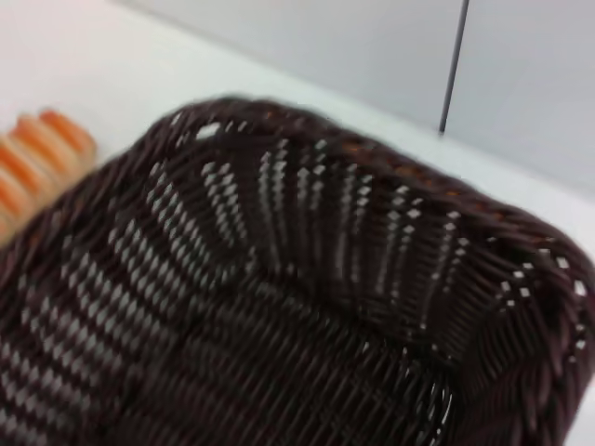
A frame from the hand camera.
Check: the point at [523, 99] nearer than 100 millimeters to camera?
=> Nope
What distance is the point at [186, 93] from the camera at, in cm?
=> 43.3 centimeters
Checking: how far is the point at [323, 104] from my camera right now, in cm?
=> 41.8 centimeters
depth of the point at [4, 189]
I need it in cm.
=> 33.5 centimeters
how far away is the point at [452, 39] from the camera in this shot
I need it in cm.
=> 32.1 centimeters
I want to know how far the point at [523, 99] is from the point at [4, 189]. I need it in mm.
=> 305 millimeters
